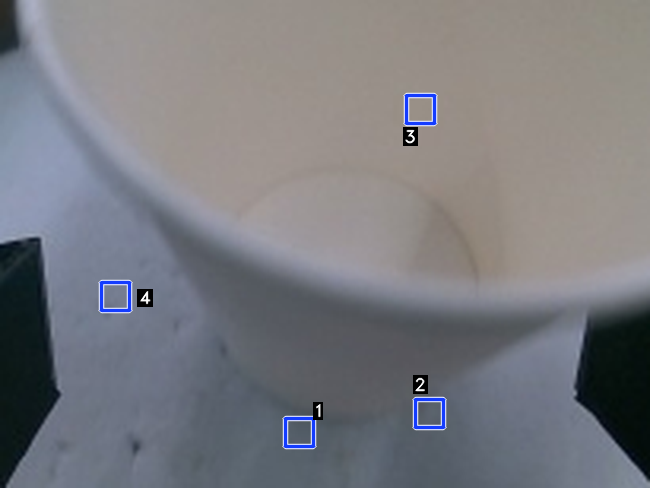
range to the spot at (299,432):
5.2in
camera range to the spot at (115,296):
5.6in
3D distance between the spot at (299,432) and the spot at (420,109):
2.7in
